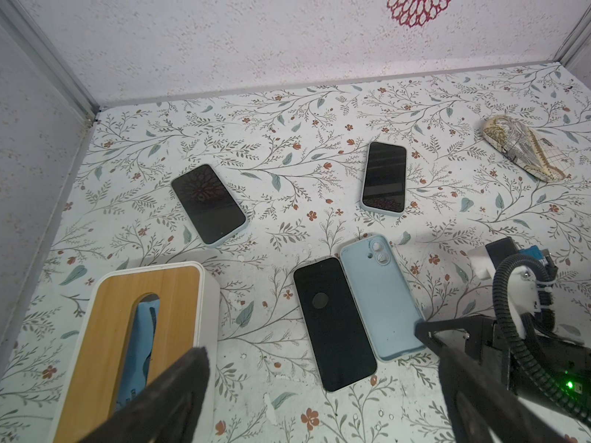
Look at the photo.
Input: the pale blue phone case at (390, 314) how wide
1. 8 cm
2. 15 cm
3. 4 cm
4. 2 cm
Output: 1
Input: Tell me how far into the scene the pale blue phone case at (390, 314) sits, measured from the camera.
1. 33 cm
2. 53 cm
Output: 1
